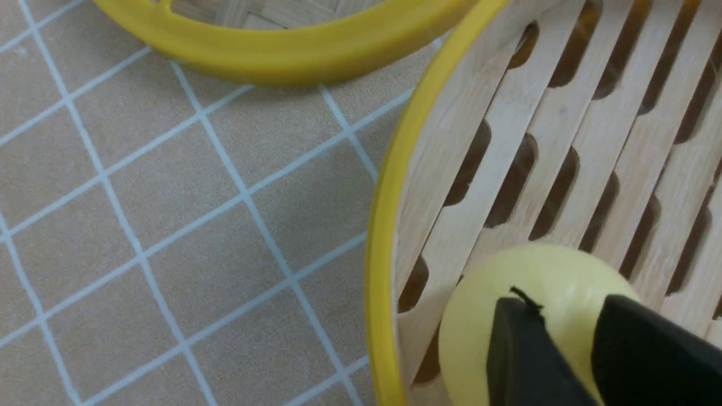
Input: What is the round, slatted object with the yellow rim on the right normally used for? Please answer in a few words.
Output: Steaming food
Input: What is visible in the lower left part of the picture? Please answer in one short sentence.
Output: It is a greyish surface marked with a grid of pale lines, resembling tiles.
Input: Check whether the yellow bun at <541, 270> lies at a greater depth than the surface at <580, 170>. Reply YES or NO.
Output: NO.
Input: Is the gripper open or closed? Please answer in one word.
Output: Open
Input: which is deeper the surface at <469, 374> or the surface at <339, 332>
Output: The surface at <339, 332>.
